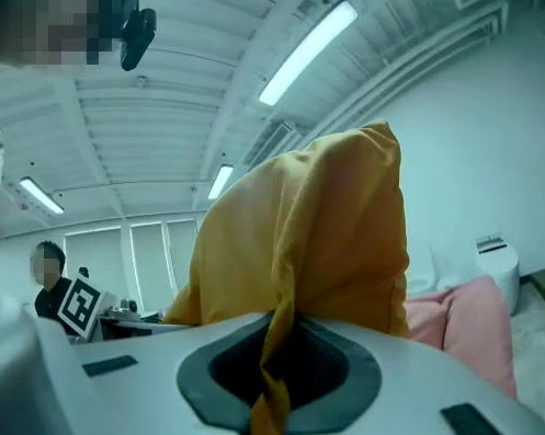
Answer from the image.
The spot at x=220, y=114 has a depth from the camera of 1.82 meters.
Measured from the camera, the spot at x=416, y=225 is 1.51 meters away.
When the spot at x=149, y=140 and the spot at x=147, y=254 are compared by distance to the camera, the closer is the spot at x=149, y=140.
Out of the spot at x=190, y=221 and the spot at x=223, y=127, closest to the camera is the spot at x=223, y=127.
